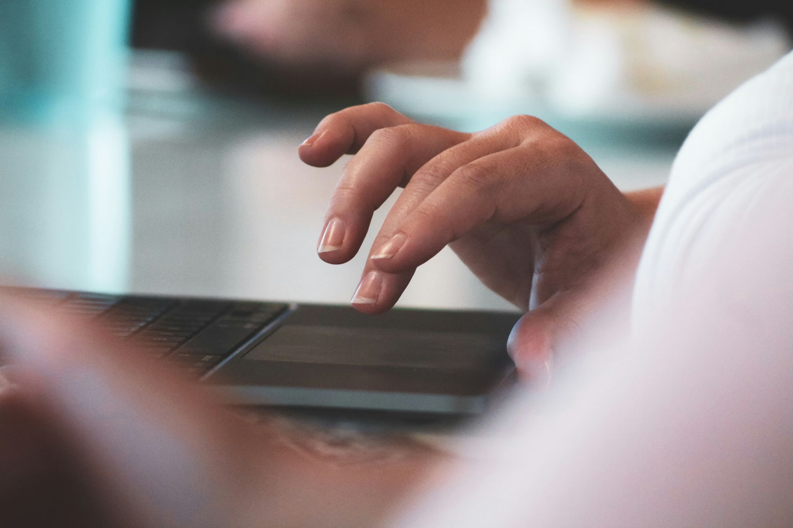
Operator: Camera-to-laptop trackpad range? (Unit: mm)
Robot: around 534 mm
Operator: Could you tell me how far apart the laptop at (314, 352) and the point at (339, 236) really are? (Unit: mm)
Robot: around 53 mm
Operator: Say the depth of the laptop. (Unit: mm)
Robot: around 516 mm
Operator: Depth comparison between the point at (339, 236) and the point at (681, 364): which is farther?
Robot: the point at (339, 236)
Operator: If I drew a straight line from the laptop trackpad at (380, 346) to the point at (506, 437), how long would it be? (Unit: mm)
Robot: around 95 mm
